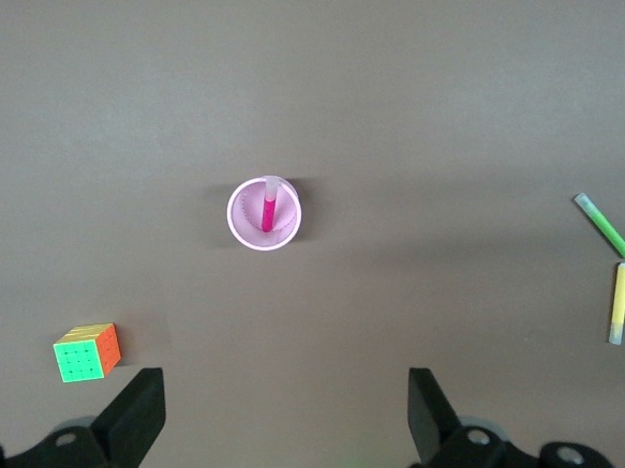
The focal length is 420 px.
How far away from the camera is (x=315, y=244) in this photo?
615 mm

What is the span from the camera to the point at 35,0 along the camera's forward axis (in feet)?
1.776

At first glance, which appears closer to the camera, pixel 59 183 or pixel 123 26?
pixel 123 26

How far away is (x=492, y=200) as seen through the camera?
1.997ft

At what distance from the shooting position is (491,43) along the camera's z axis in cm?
56.5

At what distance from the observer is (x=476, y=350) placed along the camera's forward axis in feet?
2.148

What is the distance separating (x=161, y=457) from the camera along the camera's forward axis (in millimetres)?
683

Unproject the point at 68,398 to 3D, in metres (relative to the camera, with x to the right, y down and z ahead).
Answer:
(-0.391, 0.264, 0.656)

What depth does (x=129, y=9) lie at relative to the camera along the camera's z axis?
1.792 feet

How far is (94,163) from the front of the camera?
58.5cm

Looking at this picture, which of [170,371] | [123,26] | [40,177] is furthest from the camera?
[170,371]

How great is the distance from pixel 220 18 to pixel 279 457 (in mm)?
678

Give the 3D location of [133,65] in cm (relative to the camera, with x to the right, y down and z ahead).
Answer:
(-24.2, -22.8, 56.0)

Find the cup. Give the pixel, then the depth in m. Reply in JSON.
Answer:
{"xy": [237, 214], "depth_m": 0.553}

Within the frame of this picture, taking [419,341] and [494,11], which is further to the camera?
[419,341]

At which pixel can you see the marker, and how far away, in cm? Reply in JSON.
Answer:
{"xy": [269, 205], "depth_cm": 53.6}

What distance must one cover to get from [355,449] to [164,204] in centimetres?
50.1

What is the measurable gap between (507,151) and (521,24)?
170 mm

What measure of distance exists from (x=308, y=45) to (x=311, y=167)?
0.536 feet
